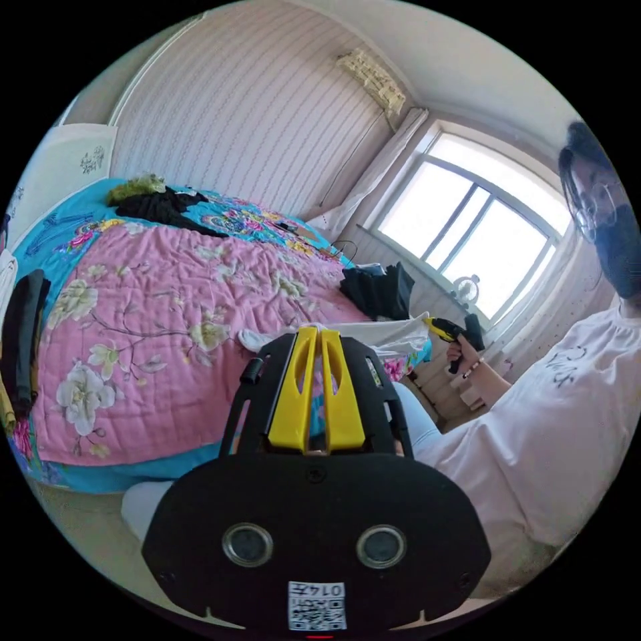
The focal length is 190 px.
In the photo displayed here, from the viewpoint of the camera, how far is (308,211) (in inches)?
87.79

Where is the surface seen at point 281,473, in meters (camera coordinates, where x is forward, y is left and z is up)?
(0.045, 0.012, -0.044)

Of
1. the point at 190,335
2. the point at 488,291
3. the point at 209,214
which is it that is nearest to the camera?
the point at 190,335

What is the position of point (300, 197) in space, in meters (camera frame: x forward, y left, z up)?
(2.033, 0.284, 1.610)

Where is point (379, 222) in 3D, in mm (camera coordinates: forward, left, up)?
(2300, -783, 1429)

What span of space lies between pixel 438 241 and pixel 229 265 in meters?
2.232

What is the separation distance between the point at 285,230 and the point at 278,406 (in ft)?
5.398

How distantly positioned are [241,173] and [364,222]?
164.7 cm

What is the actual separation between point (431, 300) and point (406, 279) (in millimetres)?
1017

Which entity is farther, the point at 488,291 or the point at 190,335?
the point at 488,291

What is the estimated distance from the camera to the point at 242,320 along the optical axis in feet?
1.608

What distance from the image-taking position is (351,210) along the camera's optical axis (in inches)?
87.84

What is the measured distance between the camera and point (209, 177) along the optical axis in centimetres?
131.8

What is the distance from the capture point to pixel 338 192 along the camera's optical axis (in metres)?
2.207

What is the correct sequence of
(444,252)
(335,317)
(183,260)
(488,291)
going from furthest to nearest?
(444,252) > (488,291) > (335,317) > (183,260)

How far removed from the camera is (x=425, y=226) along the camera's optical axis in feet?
6.377

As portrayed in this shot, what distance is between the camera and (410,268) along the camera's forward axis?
194.1 cm

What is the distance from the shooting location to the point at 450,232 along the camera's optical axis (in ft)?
5.688

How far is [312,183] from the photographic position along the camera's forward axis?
1955 mm

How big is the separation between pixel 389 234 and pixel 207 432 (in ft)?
8.948

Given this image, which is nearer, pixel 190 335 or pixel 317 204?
pixel 190 335

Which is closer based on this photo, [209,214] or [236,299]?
[236,299]

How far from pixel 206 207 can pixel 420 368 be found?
2481 mm
